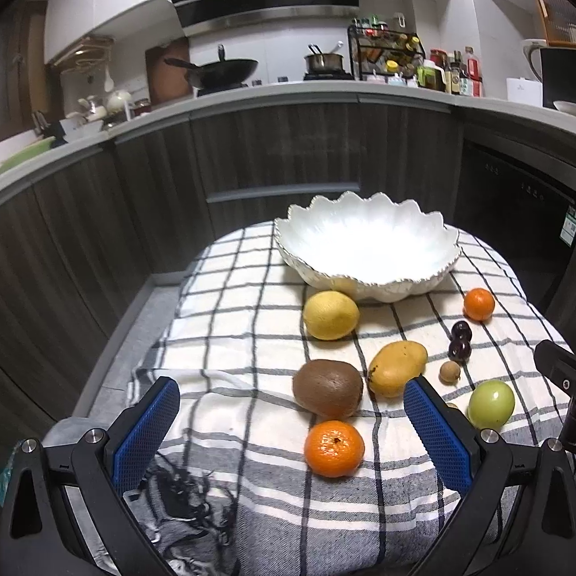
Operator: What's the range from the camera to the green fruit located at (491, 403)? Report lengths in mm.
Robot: 177 mm
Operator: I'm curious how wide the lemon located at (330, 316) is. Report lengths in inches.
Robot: 2.5 in
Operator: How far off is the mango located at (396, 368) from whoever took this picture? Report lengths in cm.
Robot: 23.1 cm
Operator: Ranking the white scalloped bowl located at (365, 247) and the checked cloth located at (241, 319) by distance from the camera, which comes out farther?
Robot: The white scalloped bowl
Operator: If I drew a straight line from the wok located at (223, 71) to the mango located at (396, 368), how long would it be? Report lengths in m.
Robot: 1.179 m
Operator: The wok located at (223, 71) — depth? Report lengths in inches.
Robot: 30.4 in
